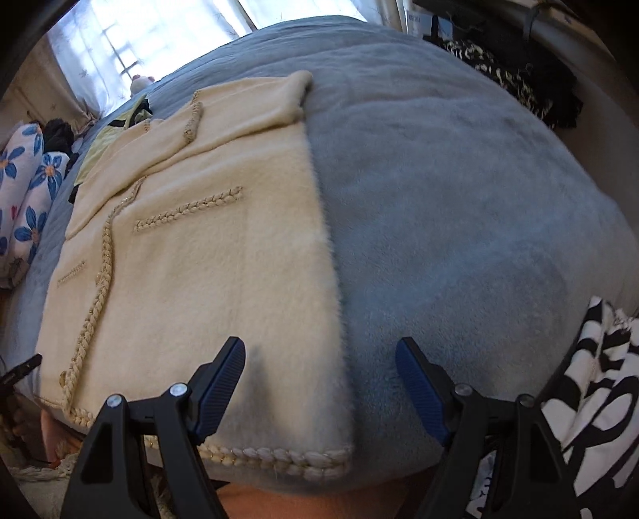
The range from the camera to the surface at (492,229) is 14.4 cm.
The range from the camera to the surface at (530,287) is 11.5 cm.
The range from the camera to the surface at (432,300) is 13.2 cm.
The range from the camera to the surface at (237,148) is 23.2 cm.
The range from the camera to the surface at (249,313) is 14.3 cm.
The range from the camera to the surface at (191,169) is 23.6 cm.
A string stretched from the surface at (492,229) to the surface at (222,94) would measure 47.7 cm.
